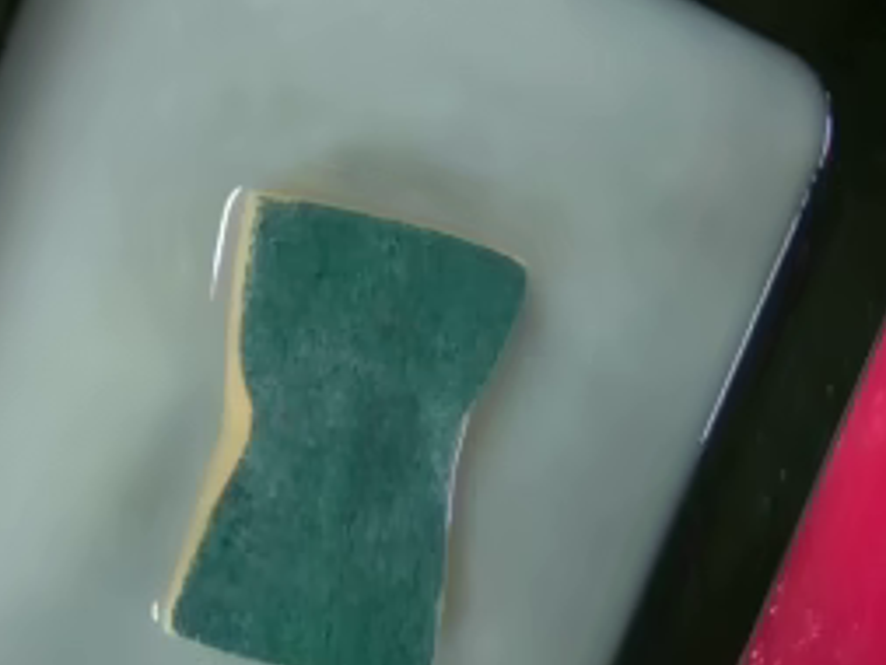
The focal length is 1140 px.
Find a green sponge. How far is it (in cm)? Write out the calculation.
Position in the image: (376, 302)
Opposite edges: (275, 664), (386, 222)
Size in the image = √((386 - 275)² + (664 - 222)²) = 456 px
Real size ≈ 8.7 cm
Depth = focal length · real size / size in the image = 1140 · 8.7 / 456 = 21.8 cm
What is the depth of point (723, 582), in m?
0.239
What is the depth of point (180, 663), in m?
0.247
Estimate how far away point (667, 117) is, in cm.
24.8
